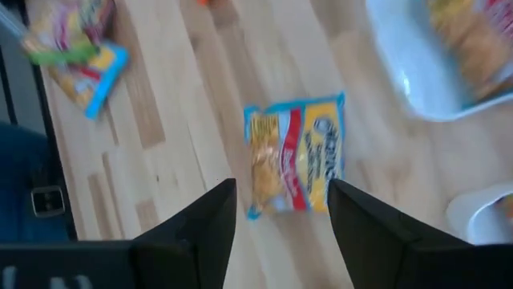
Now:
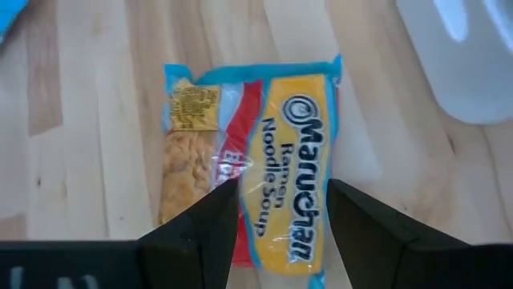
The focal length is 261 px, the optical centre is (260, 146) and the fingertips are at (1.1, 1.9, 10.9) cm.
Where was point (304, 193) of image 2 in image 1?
[330, 170]
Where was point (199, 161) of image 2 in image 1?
[271, 158]
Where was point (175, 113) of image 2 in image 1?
[254, 132]
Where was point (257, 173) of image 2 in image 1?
[304, 161]
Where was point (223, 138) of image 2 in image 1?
[282, 144]
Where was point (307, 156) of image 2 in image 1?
[329, 150]
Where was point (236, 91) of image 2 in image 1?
[286, 116]
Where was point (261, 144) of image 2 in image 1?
[304, 146]
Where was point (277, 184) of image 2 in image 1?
[315, 166]
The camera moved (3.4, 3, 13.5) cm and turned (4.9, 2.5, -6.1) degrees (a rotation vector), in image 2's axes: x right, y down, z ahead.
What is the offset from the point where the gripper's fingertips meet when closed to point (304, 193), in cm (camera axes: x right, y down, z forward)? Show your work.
Same point in image 1: (330, 170)
Lens distortion: small, but the parallax is too slight for a reliable depth
Depth ≈ 14.5 cm
Right of the camera = (x - centre x) × depth / focal length = (304 - 260) × 14.5 / 261 = 2.4 cm
Down from the camera = (y - centre y) × depth / focal length = (193 - 146) × 14.5 / 261 = 2.6 cm
Offset = (right, down, depth) - fingertips = (2.4, 2.6, 14.5) - (1.1, 1.9, 10.9) = (1.3, 0.7, 3.6) cm
Between the fingers? no
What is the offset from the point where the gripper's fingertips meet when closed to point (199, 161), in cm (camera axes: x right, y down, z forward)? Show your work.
Same point in image 1: (271, 158)
Lens distortion: small
With the camera's turn undone = (271, 158) rotated by (-4.9, -2.5, 6.1) degrees = (257, 181)
Disparity in x = 257 - 199 = 58 px
Pixels from centre = 257 - 260 = -3 px
Depth = (focal length × move right - pixels from centre × move ahead) / disparity = (261 × 3.4 - (-3) × 13.5) / 58 = (887.4 - (-40.5)) / 58 = 927.9 / 58 = 16.0 cm
Right of the camera = (x - centre x) × depth / focal length = (199 - 260) × 16.0 / 261 = -3.7 cm
Down from the camera = (y - centre y) × depth / focal length = (161 - 146) × 16.0 / 261 = 0.9 cm
Offset = (right, down, depth) - fingertips = (-3.7, 0.9, 16.0) - (1.1, 1.9, 10.9) = (-4.8, -1.0, 5.1) cm
Between the fingers? no
